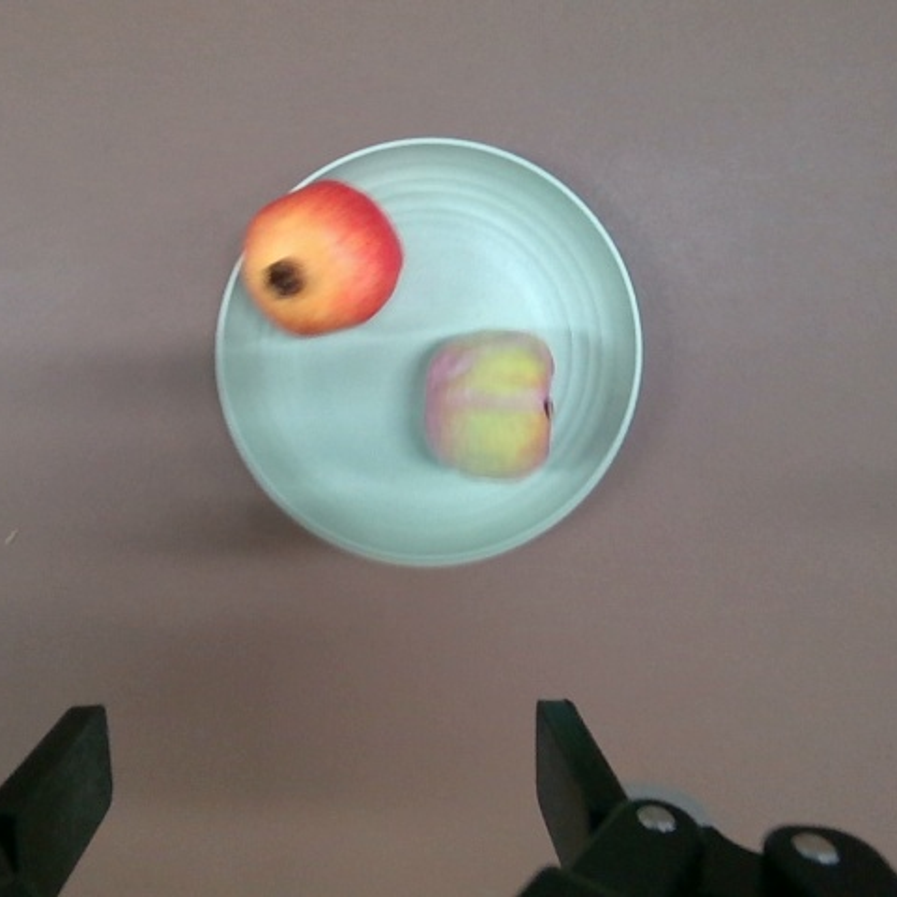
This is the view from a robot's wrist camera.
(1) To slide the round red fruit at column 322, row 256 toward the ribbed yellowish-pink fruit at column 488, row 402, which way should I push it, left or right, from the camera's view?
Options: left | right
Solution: right
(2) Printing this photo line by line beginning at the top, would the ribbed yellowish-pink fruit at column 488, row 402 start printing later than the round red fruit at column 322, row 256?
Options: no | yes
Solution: yes
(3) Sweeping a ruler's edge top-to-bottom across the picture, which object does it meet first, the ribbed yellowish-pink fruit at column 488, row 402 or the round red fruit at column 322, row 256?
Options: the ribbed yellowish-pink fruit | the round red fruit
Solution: the round red fruit
